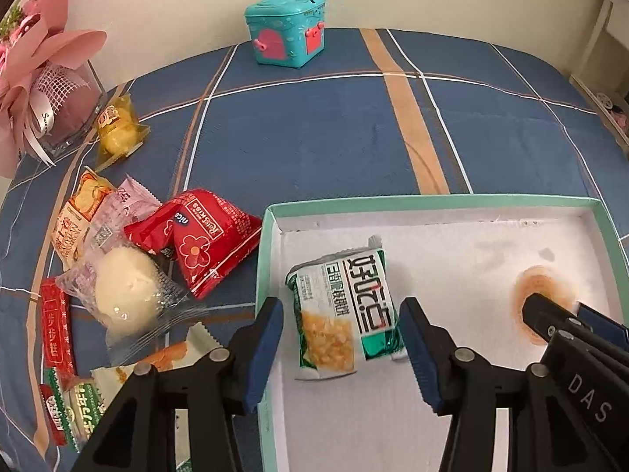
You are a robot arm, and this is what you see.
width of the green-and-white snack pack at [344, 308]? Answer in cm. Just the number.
4.9
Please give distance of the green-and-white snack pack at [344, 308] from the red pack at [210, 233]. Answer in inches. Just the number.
3.4
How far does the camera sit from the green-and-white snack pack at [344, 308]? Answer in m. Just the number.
0.131
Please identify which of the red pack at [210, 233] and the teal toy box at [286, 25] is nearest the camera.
red pack
